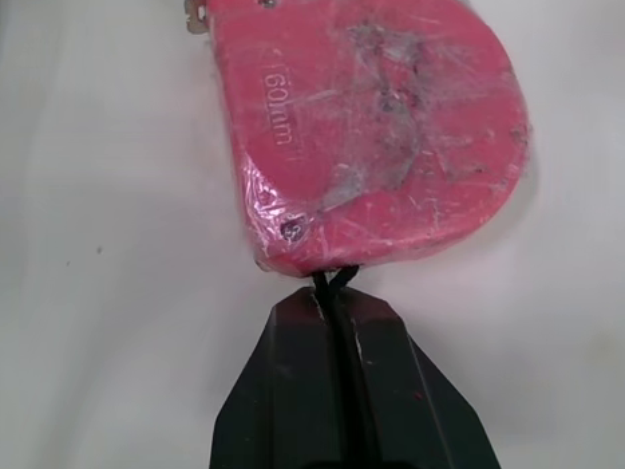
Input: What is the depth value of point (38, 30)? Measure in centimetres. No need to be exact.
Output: 10 centimetres
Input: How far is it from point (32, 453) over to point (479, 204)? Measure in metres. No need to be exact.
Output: 0.09 metres
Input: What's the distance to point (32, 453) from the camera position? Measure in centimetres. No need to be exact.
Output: 9 centimetres
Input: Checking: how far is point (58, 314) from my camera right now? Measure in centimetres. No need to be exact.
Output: 9 centimetres
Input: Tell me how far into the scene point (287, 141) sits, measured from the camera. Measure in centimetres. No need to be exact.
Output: 9 centimetres
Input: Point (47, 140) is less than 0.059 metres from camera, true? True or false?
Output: False
